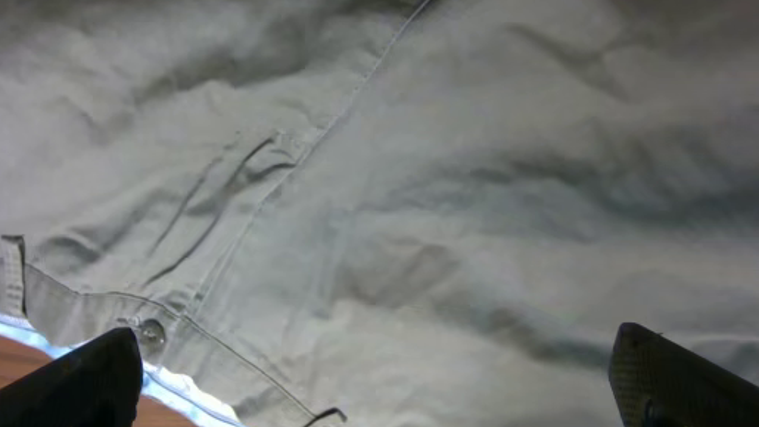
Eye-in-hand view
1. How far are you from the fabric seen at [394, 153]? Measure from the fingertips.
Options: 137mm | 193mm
137mm
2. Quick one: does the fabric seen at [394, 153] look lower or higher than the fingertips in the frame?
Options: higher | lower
higher
